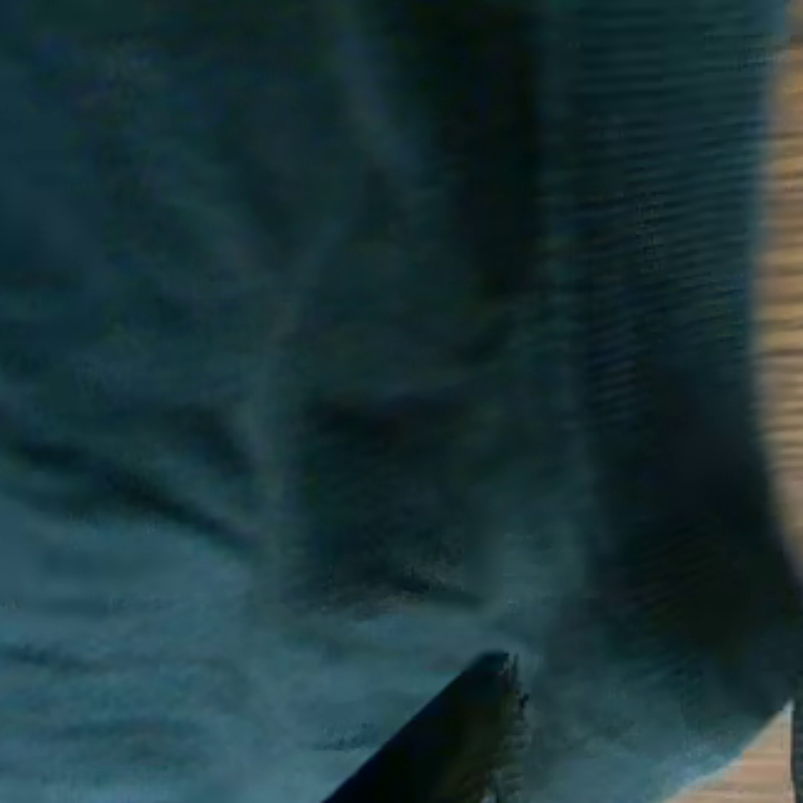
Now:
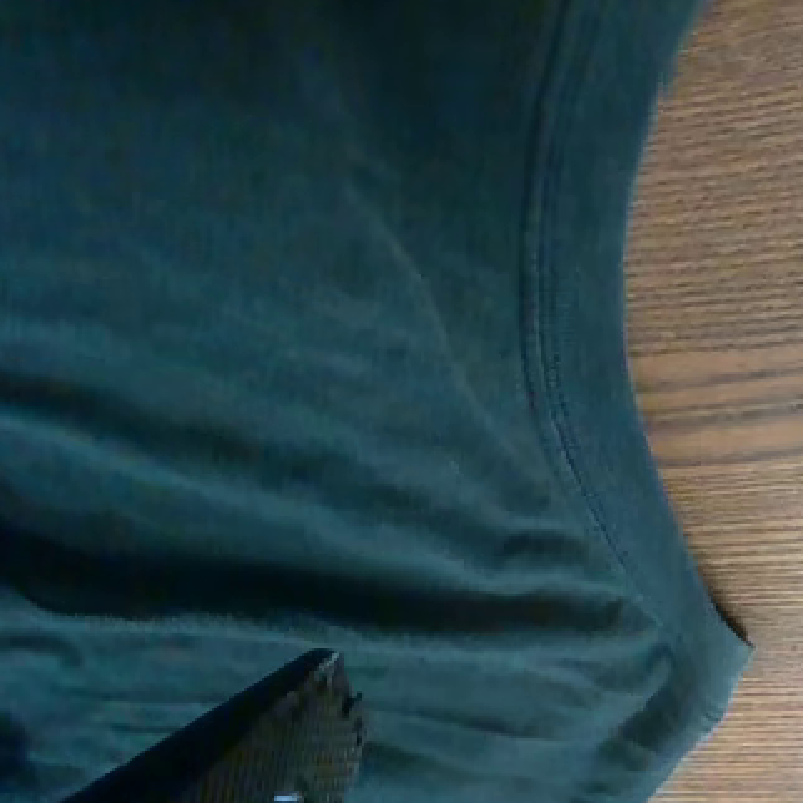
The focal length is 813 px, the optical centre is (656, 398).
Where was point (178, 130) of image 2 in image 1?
out of view
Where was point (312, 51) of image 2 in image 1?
out of view
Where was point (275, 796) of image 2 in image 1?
on the gripper
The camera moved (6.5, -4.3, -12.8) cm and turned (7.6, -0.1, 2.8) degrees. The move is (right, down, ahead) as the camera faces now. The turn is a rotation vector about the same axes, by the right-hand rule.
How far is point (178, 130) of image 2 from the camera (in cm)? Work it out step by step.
Same point in image 1: out of view, so can't triangulate
Depth by eye ≈ 18.6 cm
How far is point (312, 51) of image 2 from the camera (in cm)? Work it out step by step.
Same point in image 1: out of view, so can't triangulate
Depth by eye ≈ 17.5 cm
